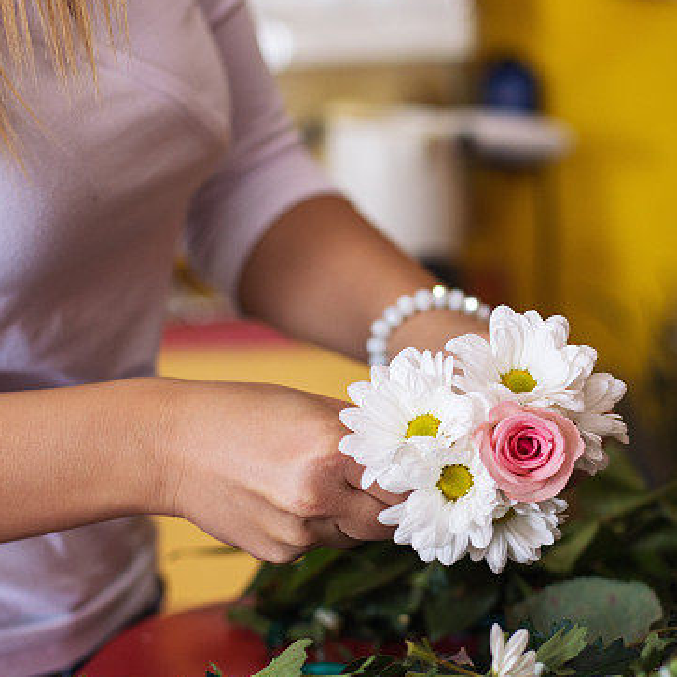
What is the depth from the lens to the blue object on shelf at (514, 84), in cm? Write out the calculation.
Edges: (477, 90), (542, 90)
True size parallel to the image plane ≈ 14.8 cm
Size in the image = 542 - 477 = 65 px
Focal length ≈ 1150 px
Distance = focal length × true size / size in the image = 1150 × 14.8 / 65 = 261.8 cm
